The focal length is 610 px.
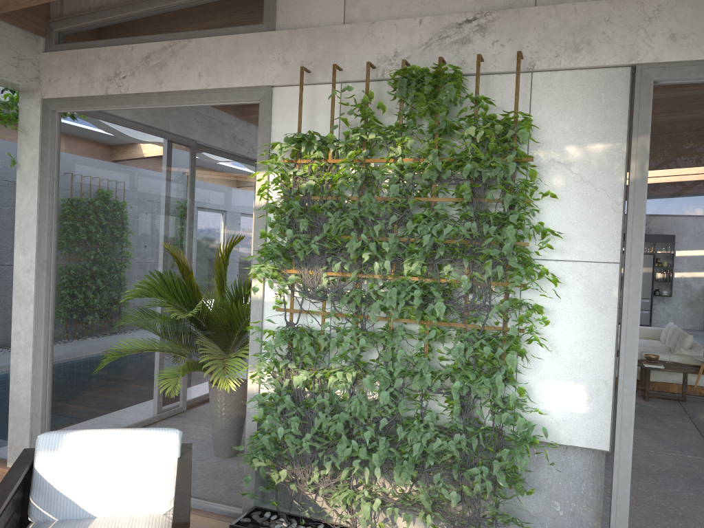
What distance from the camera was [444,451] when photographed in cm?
319

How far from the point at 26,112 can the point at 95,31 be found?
2.54ft

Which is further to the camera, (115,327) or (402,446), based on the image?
(115,327)

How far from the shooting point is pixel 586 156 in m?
3.07

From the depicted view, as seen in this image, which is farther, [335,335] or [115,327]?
[115,327]

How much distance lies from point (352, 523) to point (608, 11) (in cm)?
298

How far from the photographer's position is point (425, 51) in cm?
332

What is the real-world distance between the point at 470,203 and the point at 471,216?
0.07 m

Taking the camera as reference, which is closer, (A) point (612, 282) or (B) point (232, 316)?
(A) point (612, 282)

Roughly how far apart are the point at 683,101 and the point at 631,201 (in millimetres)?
532

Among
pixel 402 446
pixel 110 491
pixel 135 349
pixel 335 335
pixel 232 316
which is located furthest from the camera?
pixel 135 349

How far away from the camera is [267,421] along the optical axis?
3.45 m

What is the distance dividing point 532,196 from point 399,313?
92cm

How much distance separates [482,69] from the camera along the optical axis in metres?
3.21

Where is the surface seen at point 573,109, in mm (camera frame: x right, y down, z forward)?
(1122, -781, 3086)

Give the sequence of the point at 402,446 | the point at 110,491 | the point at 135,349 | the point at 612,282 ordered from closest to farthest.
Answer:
the point at 110,491 < the point at 612,282 < the point at 402,446 < the point at 135,349

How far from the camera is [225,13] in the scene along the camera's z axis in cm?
383

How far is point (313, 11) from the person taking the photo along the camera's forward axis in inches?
141

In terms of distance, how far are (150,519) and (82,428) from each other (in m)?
1.73

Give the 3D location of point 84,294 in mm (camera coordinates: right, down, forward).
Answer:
(-1857, 213, 4239)

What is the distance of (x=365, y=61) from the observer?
11.3ft

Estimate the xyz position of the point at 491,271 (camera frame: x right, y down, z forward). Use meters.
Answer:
(0.70, 0.04, 3.06)

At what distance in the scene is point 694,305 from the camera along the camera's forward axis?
9.58 feet
